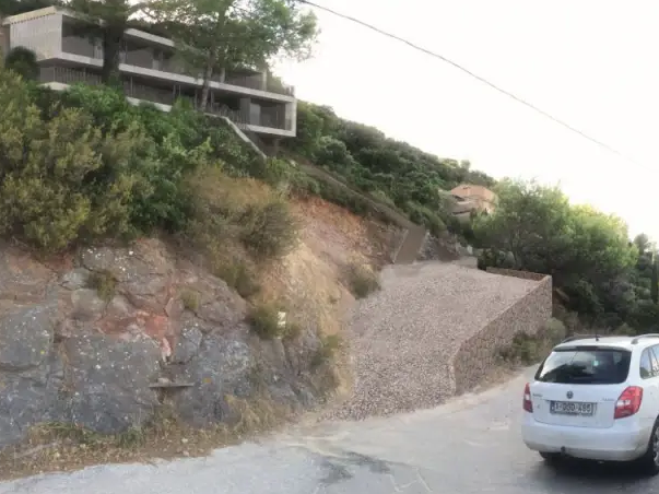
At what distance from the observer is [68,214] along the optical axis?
9360mm

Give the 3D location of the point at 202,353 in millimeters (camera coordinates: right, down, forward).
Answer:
(-1998, 1679, 9753)

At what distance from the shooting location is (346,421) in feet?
33.9

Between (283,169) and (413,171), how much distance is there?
48.8 feet

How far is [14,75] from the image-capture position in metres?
12.5

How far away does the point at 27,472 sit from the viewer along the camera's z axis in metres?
7.18

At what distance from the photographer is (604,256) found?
2695 cm

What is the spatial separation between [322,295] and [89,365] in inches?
298

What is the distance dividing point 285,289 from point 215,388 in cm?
416

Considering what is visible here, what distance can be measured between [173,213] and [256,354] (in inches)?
119

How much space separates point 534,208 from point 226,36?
1424 cm

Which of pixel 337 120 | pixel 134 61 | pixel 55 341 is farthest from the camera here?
pixel 337 120

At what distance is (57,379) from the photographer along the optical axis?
8.30 metres

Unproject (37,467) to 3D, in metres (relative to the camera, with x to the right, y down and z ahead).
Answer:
(-3.45, 2.60, 7.33)

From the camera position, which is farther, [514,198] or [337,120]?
[337,120]

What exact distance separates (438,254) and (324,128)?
11.0 metres

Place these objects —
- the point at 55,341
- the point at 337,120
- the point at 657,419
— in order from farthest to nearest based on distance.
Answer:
the point at 337,120 > the point at 55,341 > the point at 657,419

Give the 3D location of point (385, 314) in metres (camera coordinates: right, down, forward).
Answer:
(1.44, 1.74, 16.03)

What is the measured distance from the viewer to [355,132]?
36.5 m

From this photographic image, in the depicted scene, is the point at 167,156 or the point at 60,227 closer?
the point at 60,227

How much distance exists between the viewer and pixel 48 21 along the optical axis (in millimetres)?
21483

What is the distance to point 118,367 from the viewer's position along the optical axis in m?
8.77
